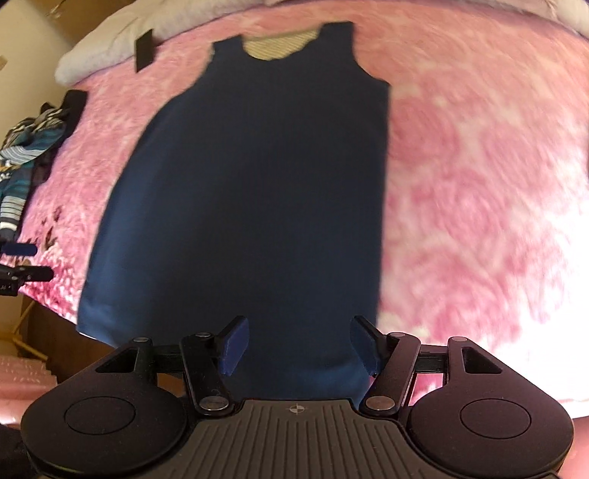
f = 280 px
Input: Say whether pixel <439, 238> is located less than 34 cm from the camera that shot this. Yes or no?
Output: Yes.
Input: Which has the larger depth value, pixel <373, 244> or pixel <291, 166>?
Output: Pixel <291, 166>.
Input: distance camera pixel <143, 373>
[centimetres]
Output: 6.6 cm.
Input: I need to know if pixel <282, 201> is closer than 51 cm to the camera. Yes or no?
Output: Yes.
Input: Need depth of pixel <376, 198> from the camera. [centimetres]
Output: 29.6 cm.
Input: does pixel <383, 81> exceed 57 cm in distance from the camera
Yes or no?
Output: No.
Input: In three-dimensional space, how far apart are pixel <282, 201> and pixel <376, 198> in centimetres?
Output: 10.5 cm.
